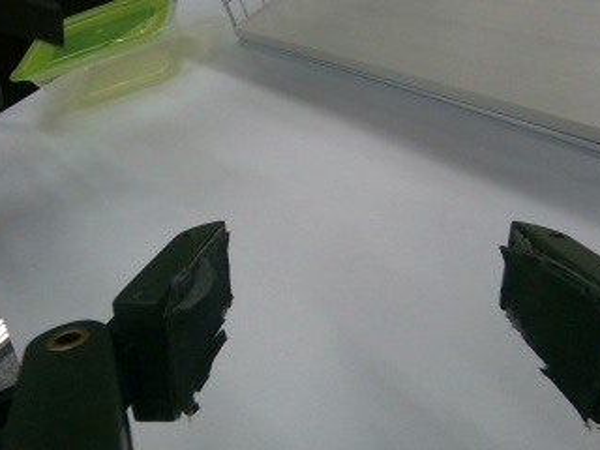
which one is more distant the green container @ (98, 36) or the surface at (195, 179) The green container @ (98, 36)
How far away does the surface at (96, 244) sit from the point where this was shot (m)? 0.289 m
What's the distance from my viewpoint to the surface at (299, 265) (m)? 0.228 m
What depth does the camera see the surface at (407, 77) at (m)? 0.275 m
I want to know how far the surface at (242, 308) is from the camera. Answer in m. 0.223 m
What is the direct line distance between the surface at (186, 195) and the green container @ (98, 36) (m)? 0.244 m
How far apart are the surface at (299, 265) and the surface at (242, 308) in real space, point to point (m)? 0.038 m
